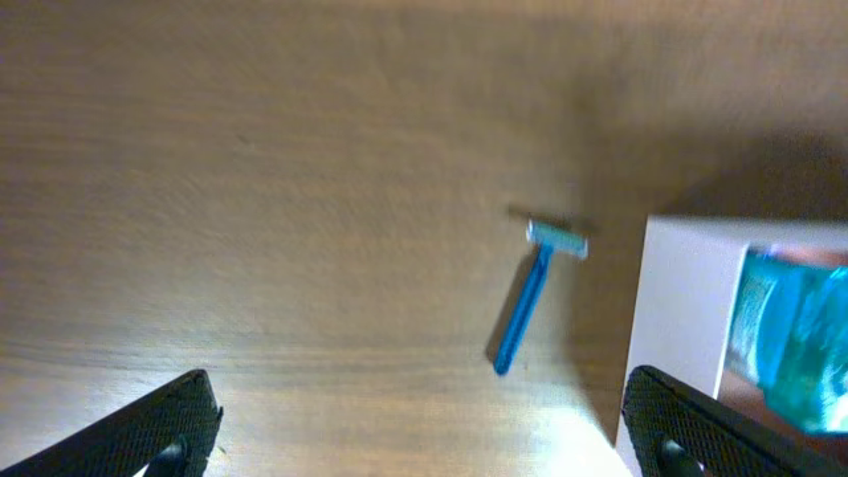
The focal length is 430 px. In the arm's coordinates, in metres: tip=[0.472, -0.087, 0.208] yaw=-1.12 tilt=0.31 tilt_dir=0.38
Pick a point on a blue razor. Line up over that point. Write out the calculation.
Blue razor: pixel (558, 240)
Where the gripper would land: (417, 241)
Offset right in the picture ~ 0.095 m
Offset up in the picture ~ 0.004 m
Picture right, in the arm's axes = (cos(yaw), sin(yaw)) = (cos(-1.12), sin(-1.12)) = (0.436, -0.900)
Picture up, in the arm's axes = (-sin(yaw), cos(yaw)) = (0.900, 0.436)
Move = offset right * picture right + offset up * picture up = 0.095 * (0.436, -0.900) + 0.004 * (0.900, 0.436) = (0.045, -0.084) m
Goal = tip + move = (0.472, -0.087) + (0.045, -0.084) = (0.517, -0.171) m
Distance to move = sqrt(0.045**2 + (-0.084)**2) = 0.095 m
Lined up already (within 0.02 m)? 0.095 >= 0.02, so no
